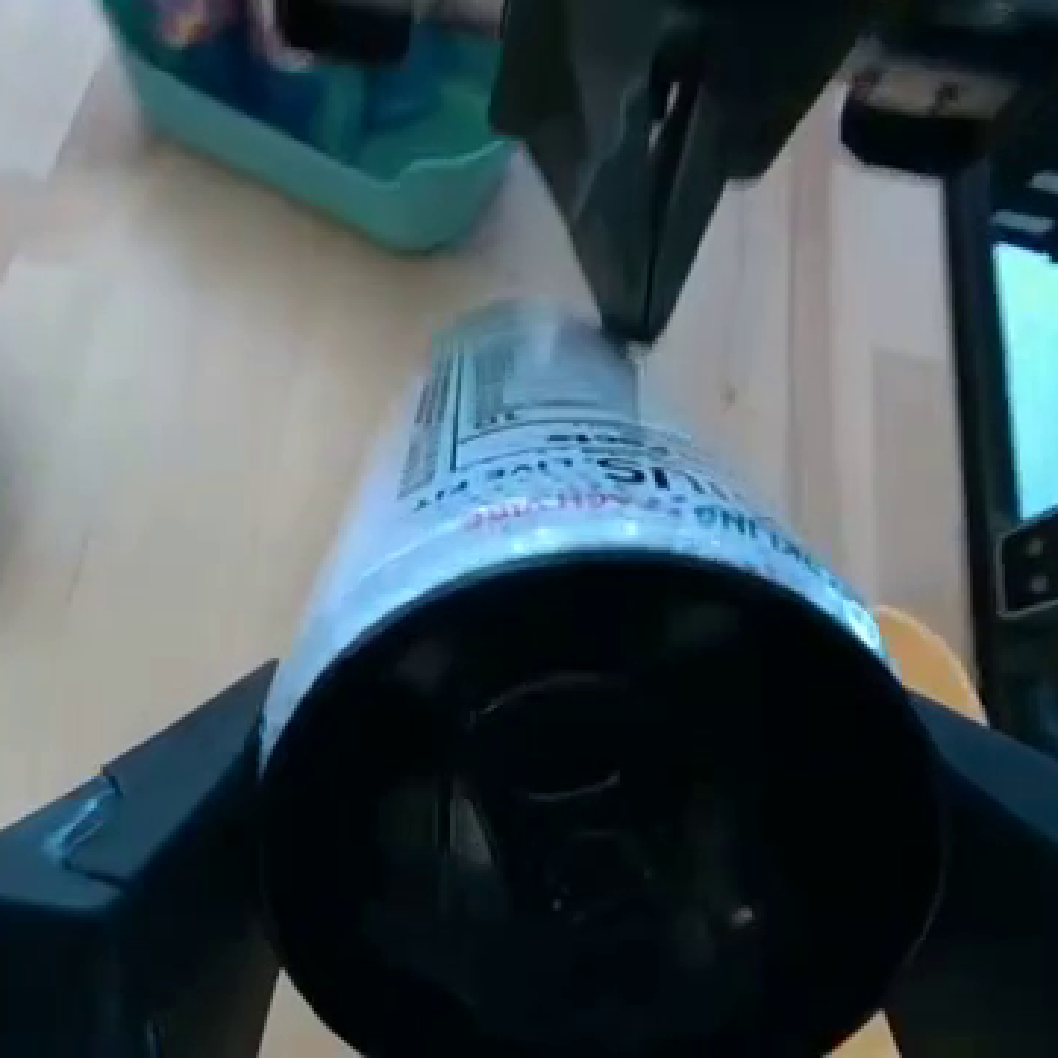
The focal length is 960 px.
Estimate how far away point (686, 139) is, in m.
0.202
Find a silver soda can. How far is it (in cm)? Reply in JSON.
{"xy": [598, 765], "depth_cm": 8.6}
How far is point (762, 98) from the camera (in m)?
0.201
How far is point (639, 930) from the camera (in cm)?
8.6
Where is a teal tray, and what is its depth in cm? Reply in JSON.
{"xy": [409, 189], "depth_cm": 41.3}
